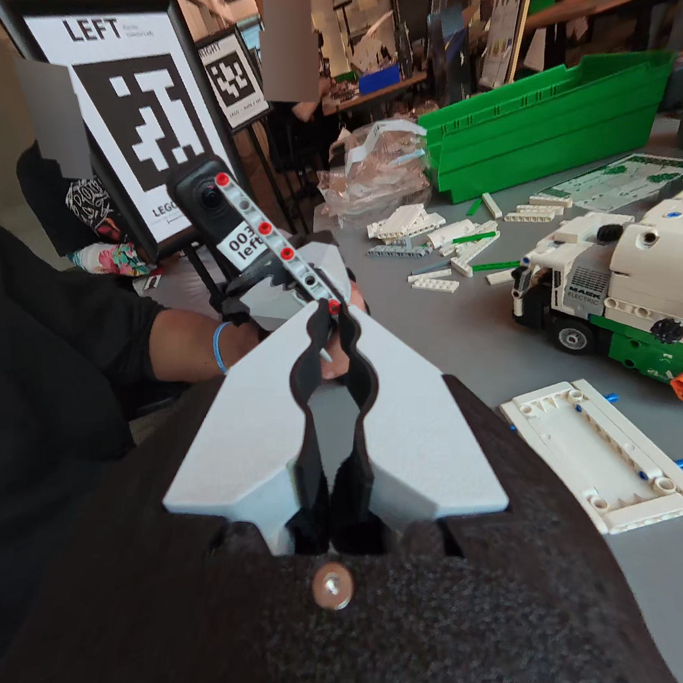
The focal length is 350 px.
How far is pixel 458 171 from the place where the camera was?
0.507m

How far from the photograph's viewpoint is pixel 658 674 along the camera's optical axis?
45 mm

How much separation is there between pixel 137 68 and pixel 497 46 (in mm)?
1055

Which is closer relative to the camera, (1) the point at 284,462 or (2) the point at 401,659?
(2) the point at 401,659

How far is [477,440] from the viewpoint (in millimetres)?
76

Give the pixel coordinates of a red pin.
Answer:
[333, 307]

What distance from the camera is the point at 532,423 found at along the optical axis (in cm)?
21.9

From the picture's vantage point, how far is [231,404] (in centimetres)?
8.6

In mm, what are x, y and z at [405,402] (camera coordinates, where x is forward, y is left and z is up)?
(87, -16, -15)

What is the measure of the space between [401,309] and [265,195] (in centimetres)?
385.4

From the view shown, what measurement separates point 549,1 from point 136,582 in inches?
203.73

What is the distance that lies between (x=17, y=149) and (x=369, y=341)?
3.632m

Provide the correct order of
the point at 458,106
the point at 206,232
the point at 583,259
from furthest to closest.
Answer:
the point at 458,106 > the point at 206,232 > the point at 583,259

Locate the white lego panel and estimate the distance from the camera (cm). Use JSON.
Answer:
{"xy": [599, 455], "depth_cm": 19.8}

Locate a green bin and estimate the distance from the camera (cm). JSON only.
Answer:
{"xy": [545, 120], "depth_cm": 46.6}

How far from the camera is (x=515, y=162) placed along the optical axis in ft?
1.644

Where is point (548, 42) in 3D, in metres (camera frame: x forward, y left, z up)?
(3.355, -1.953, 2.818)

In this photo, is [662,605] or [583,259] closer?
[662,605]

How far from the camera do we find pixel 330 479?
24.0cm

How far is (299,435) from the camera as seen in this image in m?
0.077
